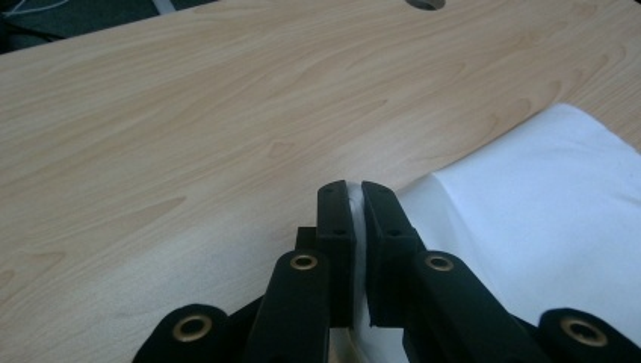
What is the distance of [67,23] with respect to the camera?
1.34 metres

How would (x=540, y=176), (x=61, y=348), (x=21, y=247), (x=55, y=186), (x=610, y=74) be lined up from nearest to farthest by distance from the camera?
(x=61, y=348) < (x=21, y=247) < (x=55, y=186) < (x=540, y=176) < (x=610, y=74)

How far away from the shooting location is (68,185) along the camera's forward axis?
212 mm

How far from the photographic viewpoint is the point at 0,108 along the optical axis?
0.784 feet

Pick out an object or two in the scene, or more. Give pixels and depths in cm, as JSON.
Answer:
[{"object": "cloth", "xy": [545, 220], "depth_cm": 22.6}]

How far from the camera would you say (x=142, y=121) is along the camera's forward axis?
0.798ft

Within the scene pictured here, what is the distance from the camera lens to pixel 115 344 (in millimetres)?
169

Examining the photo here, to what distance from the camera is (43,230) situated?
7.71 inches

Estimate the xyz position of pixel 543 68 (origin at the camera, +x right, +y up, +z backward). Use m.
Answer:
(0.217, 0.111, -0.318)

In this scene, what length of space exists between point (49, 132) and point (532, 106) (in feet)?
1.27

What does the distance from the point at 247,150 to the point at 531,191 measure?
0.687 feet

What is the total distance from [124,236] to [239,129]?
0.10 meters

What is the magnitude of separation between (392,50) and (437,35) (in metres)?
0.06

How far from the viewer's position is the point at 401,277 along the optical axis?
76 mm

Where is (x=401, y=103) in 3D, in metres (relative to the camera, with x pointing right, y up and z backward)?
(0.068, 0.066, -0.276)

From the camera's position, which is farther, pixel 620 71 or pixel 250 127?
pixel 620 71

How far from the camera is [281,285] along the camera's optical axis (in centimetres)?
6.4

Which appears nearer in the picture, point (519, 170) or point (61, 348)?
point (61, 348)
